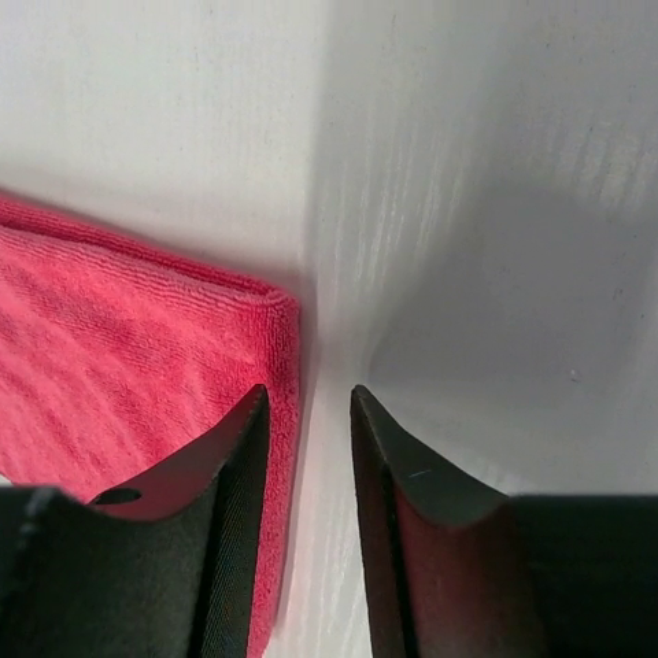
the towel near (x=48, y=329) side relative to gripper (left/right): Left
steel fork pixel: Steel fork not found
